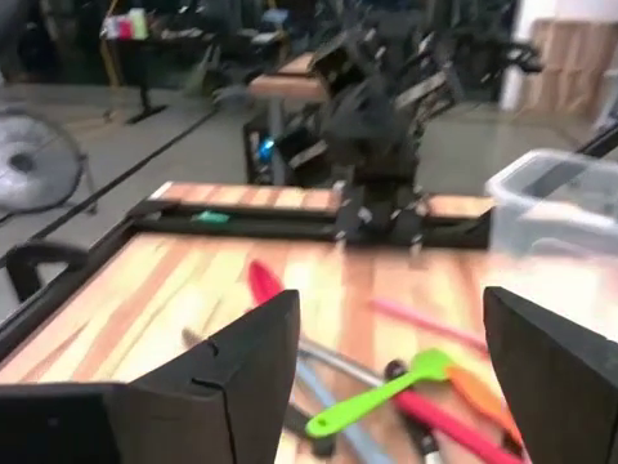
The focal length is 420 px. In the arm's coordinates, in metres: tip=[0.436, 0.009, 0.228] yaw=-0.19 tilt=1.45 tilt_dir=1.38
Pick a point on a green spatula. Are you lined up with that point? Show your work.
Green spatula: pixel (376, 395)
Spot straight below the gripper: below the picture
Gap right in the picture ≈ 0.007 m
Gap up in the picture ≈ 0.138 m
Picture right, in the arm's axes = (cos(yaw), sin(yaw)) = (cos(-0.19), sin(-0.19)) = (0.982, -0.189)
Picture up, in the arm's axes = (-sin(yaw), cos(yaw)) = (0.189, 0.982)
Move = gap right × picture right + gap up × picture up = 0.007 × (0.982, -0.189) + 0.138 × (0.189, 0.982) = (0.033, 0.134) m
Goal = tip + move = (0.436, 0.009) + (0.033, 0.134) = (0.469, 0.143) m
Distance to move = √(0.033² + 0.134²) = 0.138 m
Lined up (within 0.02 m)? 0.138 ≥ 0.02, so no
